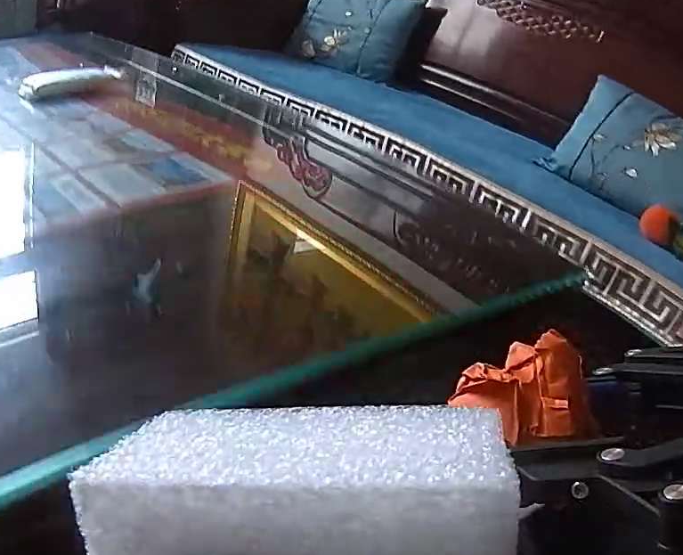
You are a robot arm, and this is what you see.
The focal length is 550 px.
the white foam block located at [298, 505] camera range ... 7.9 centimetres
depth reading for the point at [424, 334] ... 28.7 centimetres
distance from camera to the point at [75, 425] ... 17.7 centimetres
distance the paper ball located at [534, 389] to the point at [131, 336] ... 16.8 centimetres
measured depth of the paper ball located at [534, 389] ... 18.2 centimetres
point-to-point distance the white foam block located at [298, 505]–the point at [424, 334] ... 21.4 centimetres
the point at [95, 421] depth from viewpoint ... 18.1 centimetres
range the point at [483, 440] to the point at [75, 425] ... 15.1 centimetres
